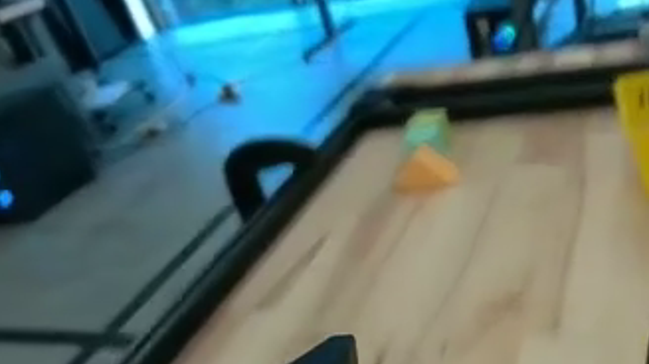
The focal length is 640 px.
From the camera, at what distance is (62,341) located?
218.4cm

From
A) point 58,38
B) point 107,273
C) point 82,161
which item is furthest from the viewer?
point 58,38

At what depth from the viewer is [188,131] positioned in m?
3.838

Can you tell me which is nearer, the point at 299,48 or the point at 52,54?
the point at 52,54

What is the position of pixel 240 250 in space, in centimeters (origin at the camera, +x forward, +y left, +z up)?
(51.1, 6.2, -5.4)

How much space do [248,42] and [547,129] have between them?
4745 millimetres

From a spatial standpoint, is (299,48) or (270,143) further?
(299,48)

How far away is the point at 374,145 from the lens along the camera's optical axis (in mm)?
663

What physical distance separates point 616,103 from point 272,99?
3.407 metres

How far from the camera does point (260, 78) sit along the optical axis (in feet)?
14.424

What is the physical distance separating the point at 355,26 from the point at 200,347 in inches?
184.76

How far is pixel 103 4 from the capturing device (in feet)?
15.685

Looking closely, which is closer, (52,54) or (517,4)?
(517,4)

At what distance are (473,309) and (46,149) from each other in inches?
130.70

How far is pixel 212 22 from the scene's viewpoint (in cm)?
518.7

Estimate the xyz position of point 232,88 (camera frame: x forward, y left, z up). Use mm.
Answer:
(4166, 534, 562)

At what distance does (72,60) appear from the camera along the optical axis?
171.73 inches

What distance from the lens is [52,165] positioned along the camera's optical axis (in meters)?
3.406

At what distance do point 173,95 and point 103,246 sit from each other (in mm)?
1758

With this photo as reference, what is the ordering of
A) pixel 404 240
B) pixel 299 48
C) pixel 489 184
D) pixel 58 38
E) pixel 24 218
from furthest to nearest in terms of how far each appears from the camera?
pixel 299 48 > pixel 58 38 > pixel 24 218 > pixel 489 184 > pixel 404 240

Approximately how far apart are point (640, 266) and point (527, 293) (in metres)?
0.072

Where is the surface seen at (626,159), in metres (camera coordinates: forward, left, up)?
(0.486, -0.241, 0.020)

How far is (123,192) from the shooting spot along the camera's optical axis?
127.99 inches
